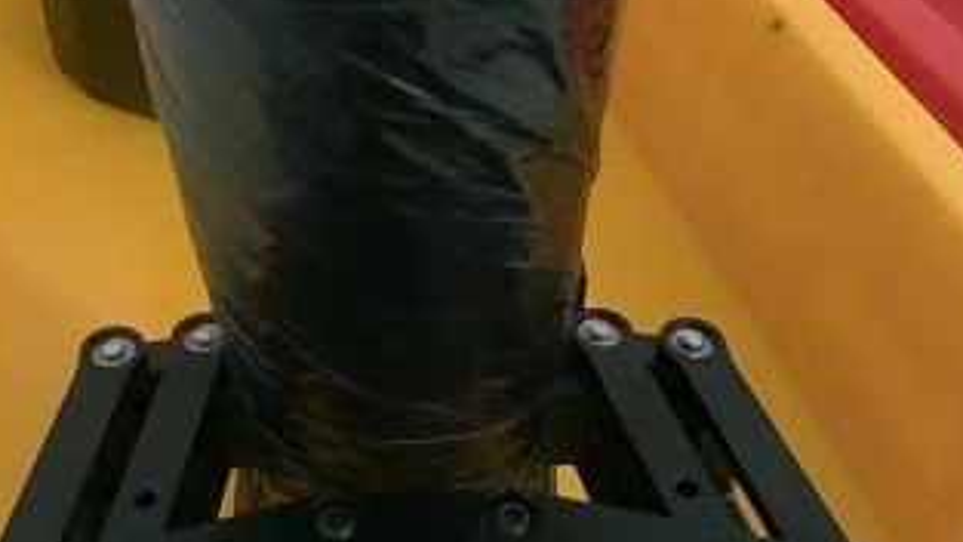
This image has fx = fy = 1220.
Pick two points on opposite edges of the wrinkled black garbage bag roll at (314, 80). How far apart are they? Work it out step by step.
Physical size ~ 3.9 cm
Opposite edges: (152, 80), (607, 80)
Size in pixels = 607 - 152 = 455 px
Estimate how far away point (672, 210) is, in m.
0.280
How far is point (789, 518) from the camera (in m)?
0.123
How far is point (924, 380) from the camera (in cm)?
20.3
